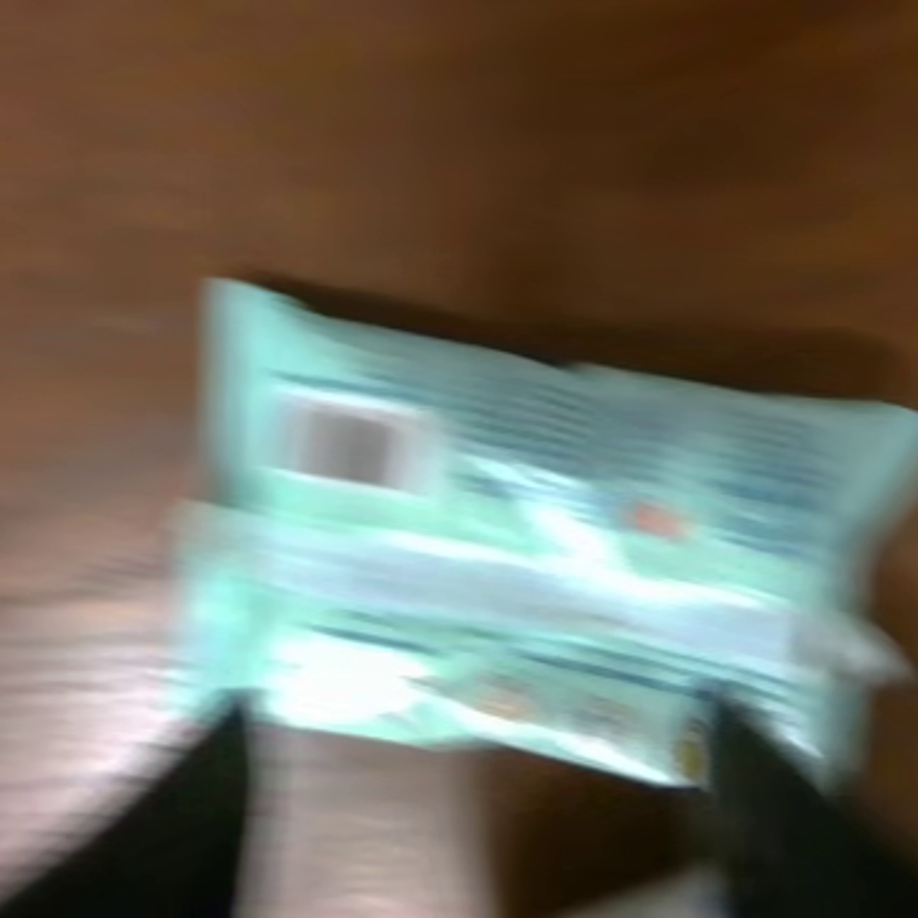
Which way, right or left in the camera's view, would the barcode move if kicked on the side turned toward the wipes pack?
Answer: left
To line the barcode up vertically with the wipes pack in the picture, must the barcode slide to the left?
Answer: no
